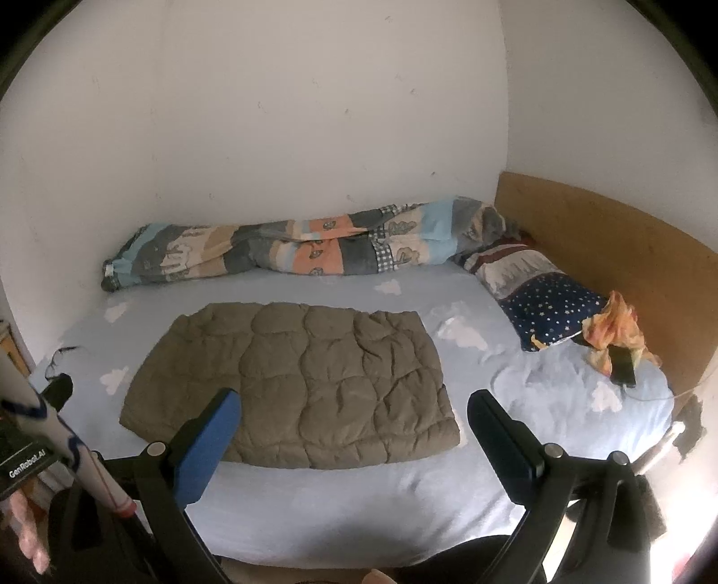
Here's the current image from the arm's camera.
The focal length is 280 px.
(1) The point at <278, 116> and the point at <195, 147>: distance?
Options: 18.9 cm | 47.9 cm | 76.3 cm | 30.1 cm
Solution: 47.9 cm
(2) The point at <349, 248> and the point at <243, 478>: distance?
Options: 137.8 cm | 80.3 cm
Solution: 80.3 cm
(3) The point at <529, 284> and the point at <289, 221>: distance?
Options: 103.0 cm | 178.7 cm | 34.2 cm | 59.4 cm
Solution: 103.0 cm
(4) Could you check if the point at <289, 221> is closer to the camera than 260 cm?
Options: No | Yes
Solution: Yes
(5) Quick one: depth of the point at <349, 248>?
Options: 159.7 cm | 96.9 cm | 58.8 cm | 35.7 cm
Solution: 96.9 cm
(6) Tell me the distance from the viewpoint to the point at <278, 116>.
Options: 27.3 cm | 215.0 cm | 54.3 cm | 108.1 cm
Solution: 108.1 cm
